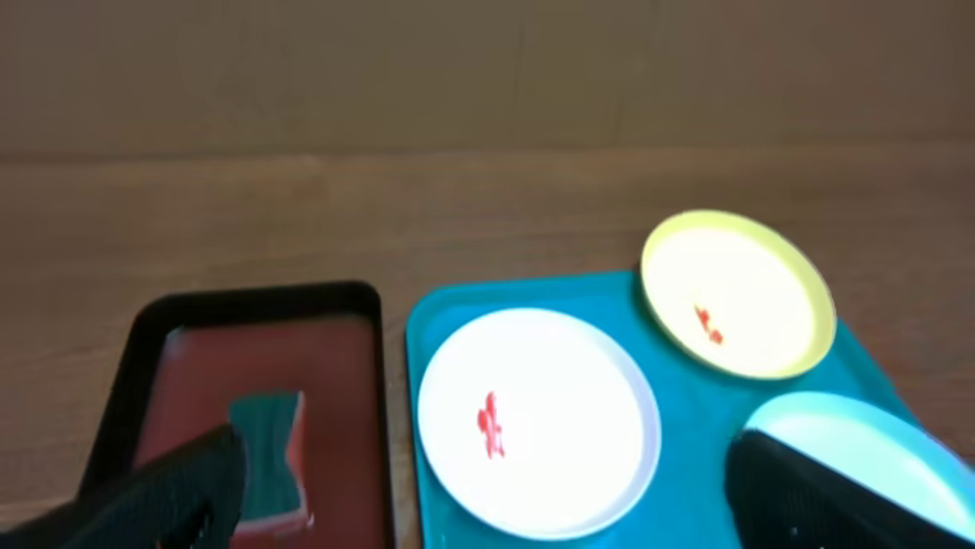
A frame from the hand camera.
Would a 0.4 m forward shift leave the gripper's fingertips beyond the turquoise tray near <678, 519>?
Yes

On which side of the white plate near <556, 481> do the gripper's jaws appear in the photo, left or right?
Left

Tell me: which way should the gripper move sideways to line up with the turquoise tray near <678, 519>, left or right?
Right

